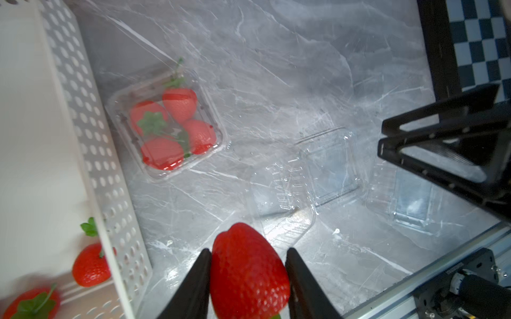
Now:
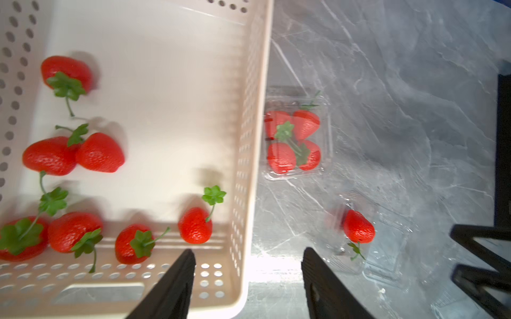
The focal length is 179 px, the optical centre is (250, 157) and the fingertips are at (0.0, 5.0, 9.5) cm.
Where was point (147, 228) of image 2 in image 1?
[41, 290]
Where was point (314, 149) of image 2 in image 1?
[197, 128]
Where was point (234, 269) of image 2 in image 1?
[138, 295]
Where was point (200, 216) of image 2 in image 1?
[90, 255]
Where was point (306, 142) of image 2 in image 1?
[187, 123]
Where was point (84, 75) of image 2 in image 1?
out of view
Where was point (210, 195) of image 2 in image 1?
[92, 229]
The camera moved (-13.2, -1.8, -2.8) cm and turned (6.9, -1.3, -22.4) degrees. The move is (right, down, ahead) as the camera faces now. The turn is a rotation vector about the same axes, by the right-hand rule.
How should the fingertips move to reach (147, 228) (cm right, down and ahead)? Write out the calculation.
Same point in image 1: (41, 290)
Lens distortion: small
Without the rotation = (41, 290) rotated by (-6.9, 1.3, 22.4) degrees = (-4, 224)
Parallax in x = -4 − 147 = -151 px
Pixels from centre = -4 − 250 = -254 px
Depth = (focal length × move right − pixels from centre × move ahead) ÷ parallax = (179 × (-13.2) − (-254) × (-2.8)) ÷ (-151) = (-2362.8 − 711.2) ÷ (-151) = -3074 ÷ (-151) = 20.4 cm
Right of the camera ≈ -11.9 cm
Down from the camera ≈ 7.6 cm
Offset = (right, down, depth) − fingertips = (-11.9, 7.6, 20.4) − (0.0, 5.0, 9.5) = (-11.9, 2.6, 10.9) cm
Between the fingers? no
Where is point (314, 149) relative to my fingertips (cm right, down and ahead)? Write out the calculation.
Same point in image 1: (197, 128)
Lens distortion: small
Without the rotation = (197, 128) rotated by (-6.9, 1.3, 22.4) degrees = (213, 133)
Parallax in x = 213 − 314 = -101 px
Pixels from centre = 213 − 250 = -37 px
Depth = (focal length × move right − pixels from centre × move ahead) ÷ parallax = (179 × (-13.2) − (-37) × (-2.8)) ÷ (-101) = (-2362.8 − 103.6) ÷ (-101) = -2466.4 ÷ (-101) = 24.4 cm
Right of the camera ≈ 8.6 cm
Down from the camera ≈ -1.0 cm
Offset = (right, down, depth) − fingertips = (8.6, -1.0, 24.4) − (0.0, 5.0, 9.5) = (8.6, -6.0, 14.9) cm
Between the fingers? no
